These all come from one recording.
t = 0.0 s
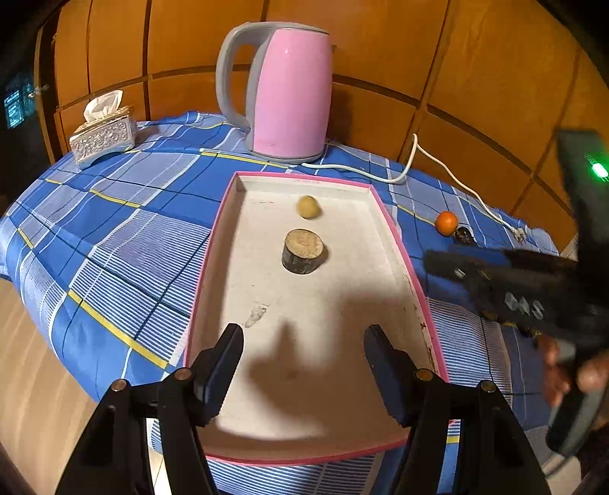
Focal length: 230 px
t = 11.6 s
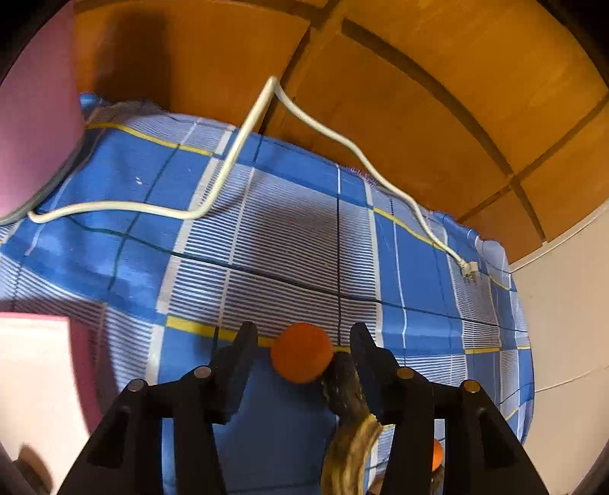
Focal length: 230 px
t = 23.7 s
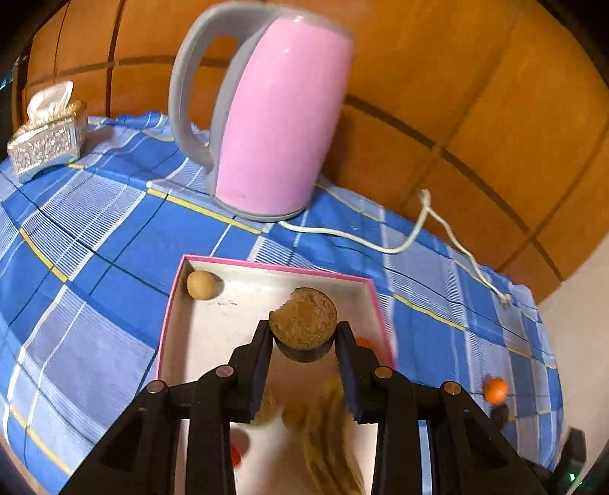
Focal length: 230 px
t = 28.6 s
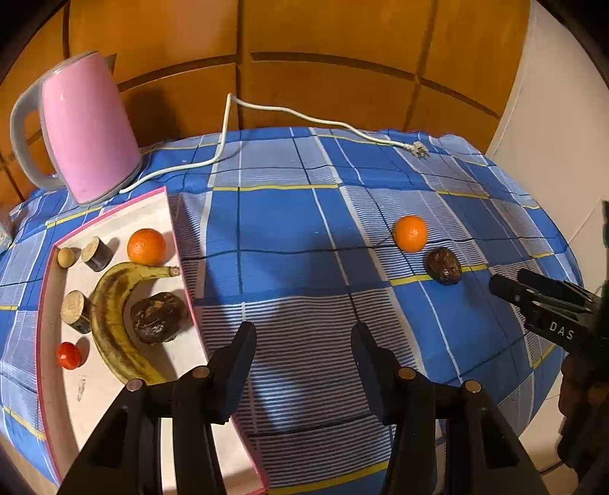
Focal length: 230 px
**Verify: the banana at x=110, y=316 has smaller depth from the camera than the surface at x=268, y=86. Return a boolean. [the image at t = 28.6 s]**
True

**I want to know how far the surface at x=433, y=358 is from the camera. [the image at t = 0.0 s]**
Close to 15.8 cm.

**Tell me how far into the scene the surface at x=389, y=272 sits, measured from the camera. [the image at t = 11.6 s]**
It's roughly 23.2 cm from the lens.

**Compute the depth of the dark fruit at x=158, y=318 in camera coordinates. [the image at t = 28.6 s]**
Somewhere near 13.8 cm.

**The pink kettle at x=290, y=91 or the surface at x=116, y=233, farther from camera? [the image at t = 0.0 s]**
The pink kettle at x=290, y=91, it's more distant.

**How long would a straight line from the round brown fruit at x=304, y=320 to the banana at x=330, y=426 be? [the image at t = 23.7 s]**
Estimated: 8.3 cm.

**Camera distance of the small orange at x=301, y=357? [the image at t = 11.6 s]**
Somewhere near 12.8 cm.

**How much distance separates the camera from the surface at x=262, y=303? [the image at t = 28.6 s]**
Somewhere near 18.9 cm.

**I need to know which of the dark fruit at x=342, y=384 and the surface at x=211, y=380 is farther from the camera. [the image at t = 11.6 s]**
the dark fruit at x=342, y=384

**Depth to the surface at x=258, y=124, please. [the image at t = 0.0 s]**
It's about 31.6 cm away.

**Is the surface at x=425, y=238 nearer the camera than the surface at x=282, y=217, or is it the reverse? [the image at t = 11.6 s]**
The closer one is the surface at x=282, y=217.

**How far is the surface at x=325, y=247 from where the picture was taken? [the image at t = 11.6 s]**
The depth is 20.7 cm.

